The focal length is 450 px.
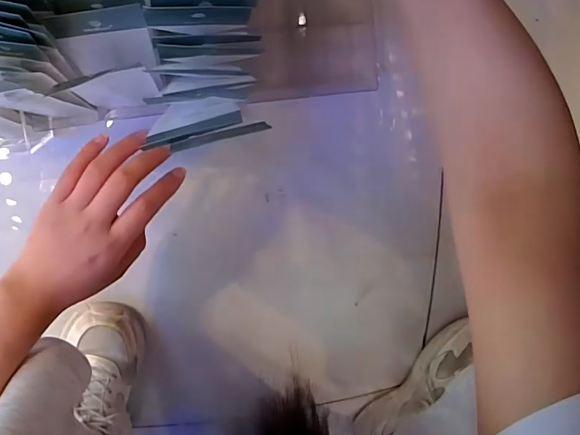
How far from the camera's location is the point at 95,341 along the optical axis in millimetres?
459

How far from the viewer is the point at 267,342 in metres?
0.546

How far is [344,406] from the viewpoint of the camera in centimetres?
63.2

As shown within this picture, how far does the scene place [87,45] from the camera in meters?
0.272

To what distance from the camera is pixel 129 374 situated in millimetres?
472

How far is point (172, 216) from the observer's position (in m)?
0.461

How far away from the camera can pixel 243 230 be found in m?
0.482

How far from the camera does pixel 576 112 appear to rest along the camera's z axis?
53.0 cm

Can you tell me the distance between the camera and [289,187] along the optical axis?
0.476 m
